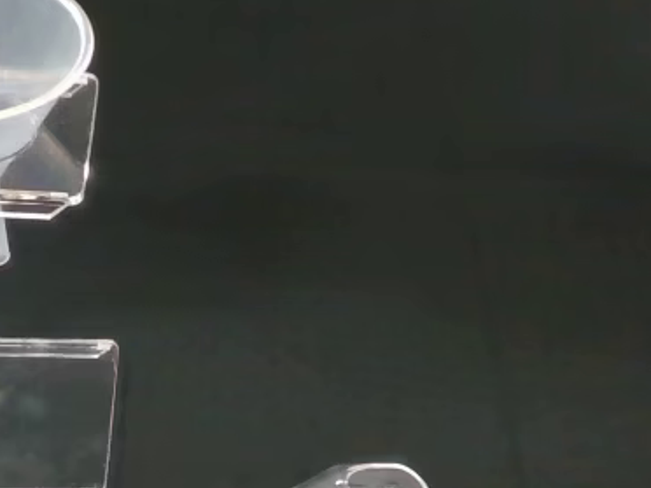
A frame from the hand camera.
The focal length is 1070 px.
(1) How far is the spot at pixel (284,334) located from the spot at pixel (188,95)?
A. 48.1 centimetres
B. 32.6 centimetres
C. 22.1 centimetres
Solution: C
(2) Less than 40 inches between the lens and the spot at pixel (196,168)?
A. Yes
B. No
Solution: A
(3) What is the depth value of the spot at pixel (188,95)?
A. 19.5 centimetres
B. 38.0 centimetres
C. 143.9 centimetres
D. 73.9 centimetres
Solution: D
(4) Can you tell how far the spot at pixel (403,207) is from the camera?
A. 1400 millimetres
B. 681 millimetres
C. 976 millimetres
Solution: B
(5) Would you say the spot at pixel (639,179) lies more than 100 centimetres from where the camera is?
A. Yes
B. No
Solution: B
